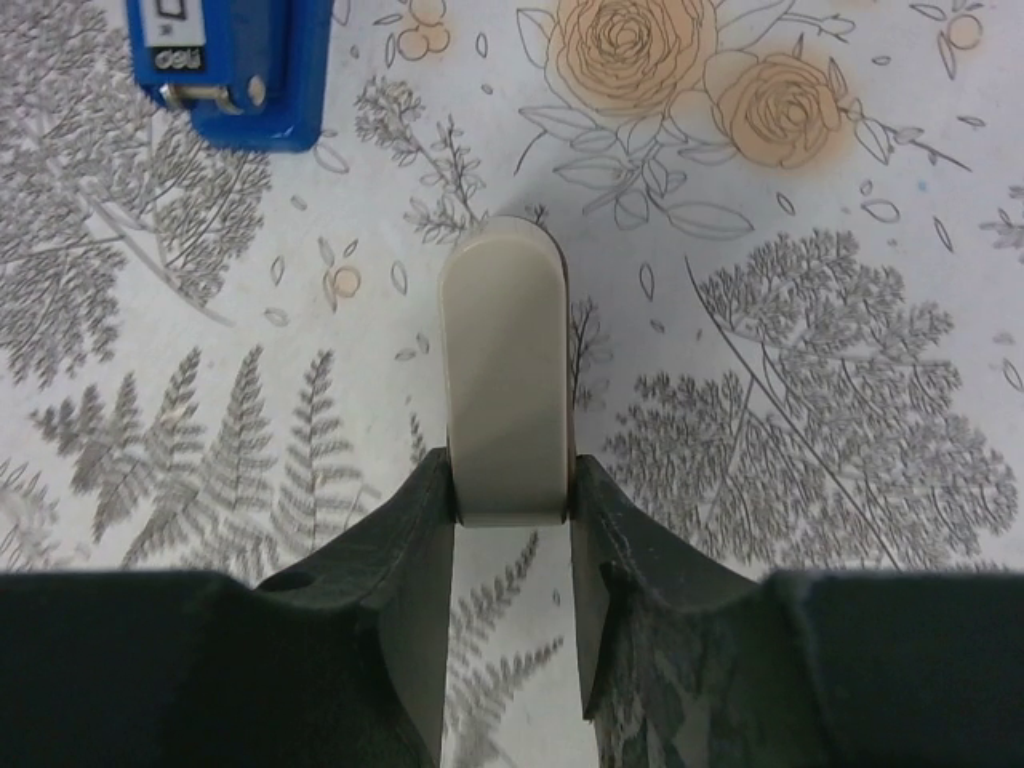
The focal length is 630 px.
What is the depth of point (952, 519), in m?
0.148
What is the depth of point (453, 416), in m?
0.115
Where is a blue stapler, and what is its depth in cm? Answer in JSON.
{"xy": [236, 63], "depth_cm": 13.2}
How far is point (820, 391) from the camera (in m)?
0.150
